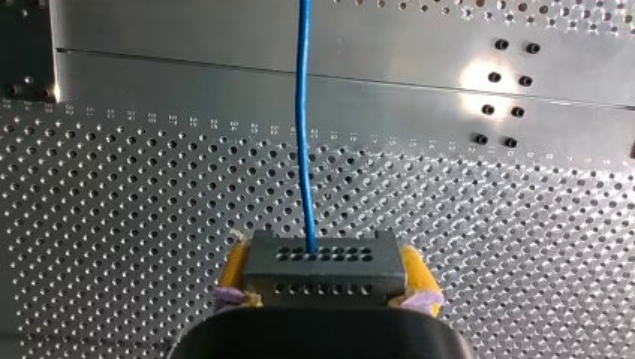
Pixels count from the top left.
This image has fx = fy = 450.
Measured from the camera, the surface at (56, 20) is 41 cm away.
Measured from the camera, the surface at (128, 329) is 52 cm away.
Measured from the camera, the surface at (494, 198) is 47 cm away.
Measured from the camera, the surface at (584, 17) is 42 cm away.
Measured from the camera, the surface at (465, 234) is 48 cm away.
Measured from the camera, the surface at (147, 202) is 47 cm away.
